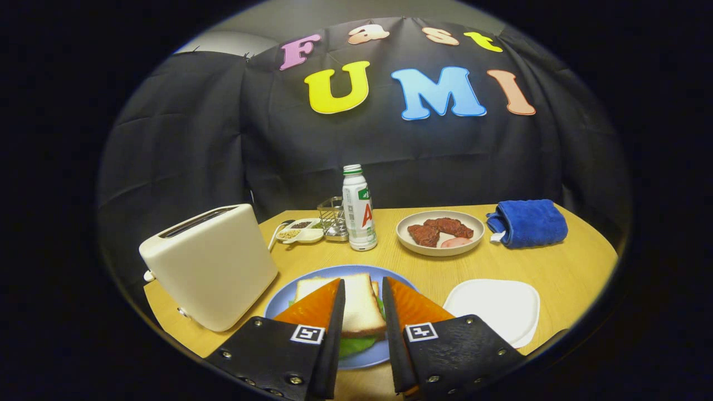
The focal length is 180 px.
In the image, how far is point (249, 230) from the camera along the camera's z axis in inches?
9.27

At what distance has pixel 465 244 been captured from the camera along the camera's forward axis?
0.296 metres

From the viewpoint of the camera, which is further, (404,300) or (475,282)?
(475,282)

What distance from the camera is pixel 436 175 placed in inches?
24.03

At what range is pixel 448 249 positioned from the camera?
27.6 centimetres

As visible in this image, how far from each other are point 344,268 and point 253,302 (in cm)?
16.6

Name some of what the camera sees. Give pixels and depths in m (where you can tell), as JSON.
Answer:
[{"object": "top bread slice", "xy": [361, 303]}, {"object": "blue plate", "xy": [278, 303], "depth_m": 0.187}]

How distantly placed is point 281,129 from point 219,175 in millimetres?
416

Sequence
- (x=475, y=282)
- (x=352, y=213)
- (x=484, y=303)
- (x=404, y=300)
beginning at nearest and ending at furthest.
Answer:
(x=404, y=300) < (x=484, y=303) < (x=475, y=282) < (x=352, y=213)

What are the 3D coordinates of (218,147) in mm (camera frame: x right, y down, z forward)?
(-737, -329, 647)

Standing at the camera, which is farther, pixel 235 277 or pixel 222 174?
pixel 222 174

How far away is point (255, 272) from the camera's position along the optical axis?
225 millimetres

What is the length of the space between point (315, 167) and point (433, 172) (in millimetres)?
475

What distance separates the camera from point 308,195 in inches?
30.51

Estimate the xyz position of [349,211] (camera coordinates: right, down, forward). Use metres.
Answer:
(-0.024, 0.019, 0.355)

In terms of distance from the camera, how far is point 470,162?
561 millimetres

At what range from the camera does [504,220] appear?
0.310 metres

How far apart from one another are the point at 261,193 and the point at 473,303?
985 millimetres
